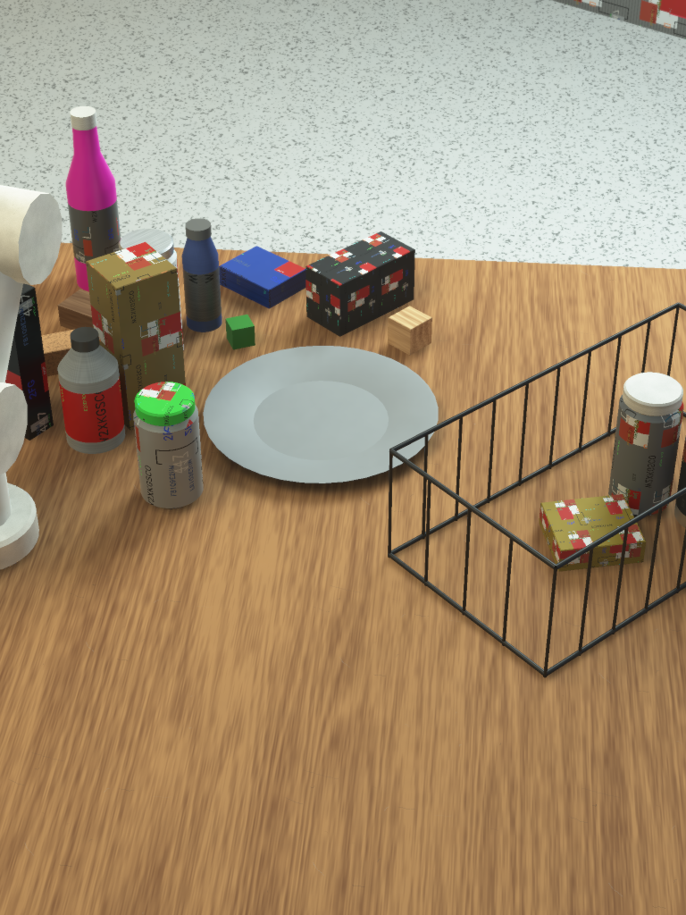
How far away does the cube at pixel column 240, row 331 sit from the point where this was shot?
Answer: 6.5 ft.
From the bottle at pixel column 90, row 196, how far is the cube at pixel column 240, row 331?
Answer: 0.8 ft.
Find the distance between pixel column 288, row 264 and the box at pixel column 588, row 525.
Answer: 2.0 ft.
